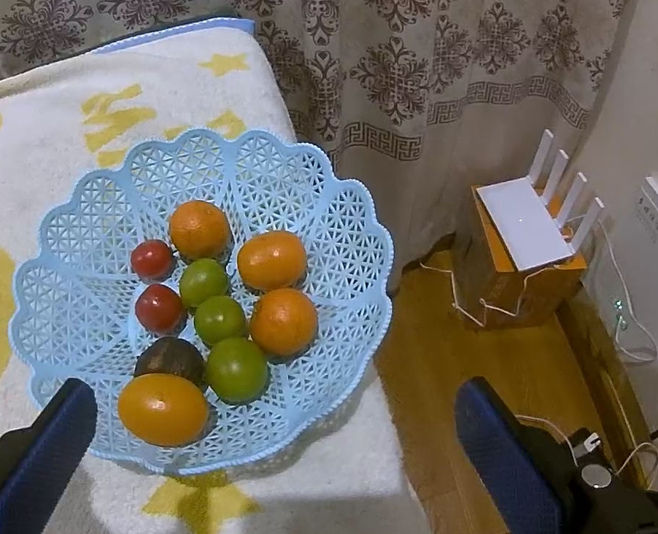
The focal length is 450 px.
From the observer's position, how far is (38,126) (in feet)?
1.246

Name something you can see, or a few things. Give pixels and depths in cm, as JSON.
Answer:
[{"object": "light-blue lattice plastic basket", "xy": [87, 247], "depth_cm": 25.9}, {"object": "dark brown fruit", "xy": [168, 360], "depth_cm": 22.1}]

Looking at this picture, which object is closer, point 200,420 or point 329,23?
point 200,420

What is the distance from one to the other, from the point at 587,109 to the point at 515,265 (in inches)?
13.38

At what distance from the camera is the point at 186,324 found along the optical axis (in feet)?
0.845

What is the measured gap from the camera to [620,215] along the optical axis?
747 mm

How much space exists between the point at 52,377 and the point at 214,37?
40.9cm

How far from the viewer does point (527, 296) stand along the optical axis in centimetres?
90.0

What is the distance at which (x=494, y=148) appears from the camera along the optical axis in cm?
88.9

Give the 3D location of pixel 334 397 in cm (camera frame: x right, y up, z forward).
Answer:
(0.3, -5.6, 18.8)

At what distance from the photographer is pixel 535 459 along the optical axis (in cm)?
7.6

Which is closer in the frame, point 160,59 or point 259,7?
point 160,59

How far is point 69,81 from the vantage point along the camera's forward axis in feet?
1.379

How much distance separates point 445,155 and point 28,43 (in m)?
0.745

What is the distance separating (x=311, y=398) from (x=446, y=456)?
78.4cm

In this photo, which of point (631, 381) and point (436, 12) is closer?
point (436, 12)

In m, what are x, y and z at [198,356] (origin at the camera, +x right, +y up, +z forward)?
(-0.068, -0.048, 0.227)

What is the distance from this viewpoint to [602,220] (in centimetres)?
79.7
